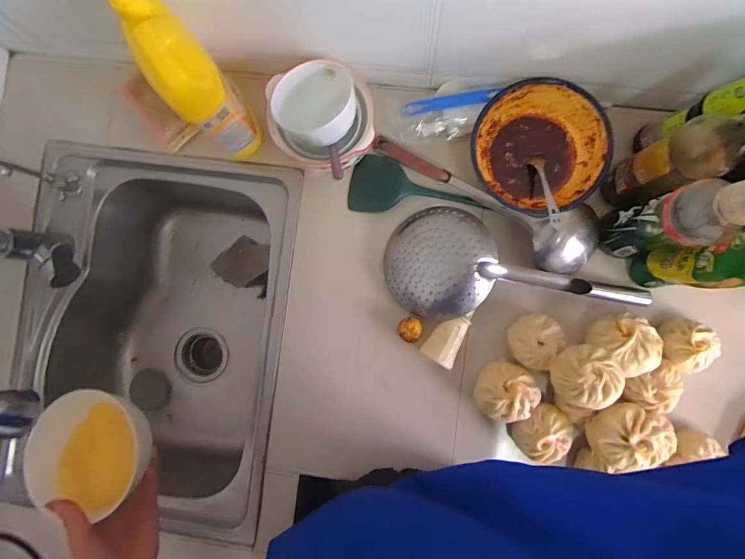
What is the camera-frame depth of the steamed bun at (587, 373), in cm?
49.2
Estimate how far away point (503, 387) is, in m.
0.510
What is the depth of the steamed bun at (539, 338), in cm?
54.0
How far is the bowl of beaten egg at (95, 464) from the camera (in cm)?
45.9
